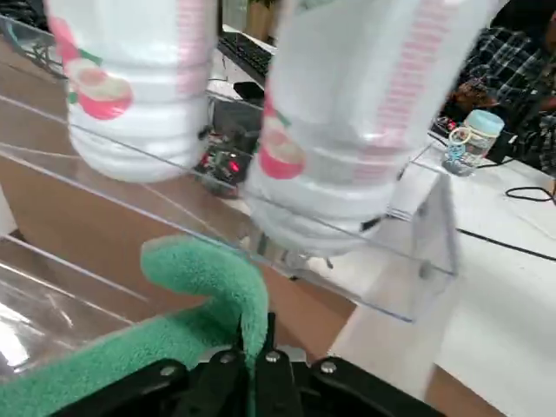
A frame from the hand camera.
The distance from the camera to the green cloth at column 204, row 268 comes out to 146 millimetres.
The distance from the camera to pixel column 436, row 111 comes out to 113 millimetres.
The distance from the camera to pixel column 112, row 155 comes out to 147 millimetres.
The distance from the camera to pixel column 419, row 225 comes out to 167 millimetres.
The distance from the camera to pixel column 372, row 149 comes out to 112 millimetres.
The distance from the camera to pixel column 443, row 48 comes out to 95 millimetres.
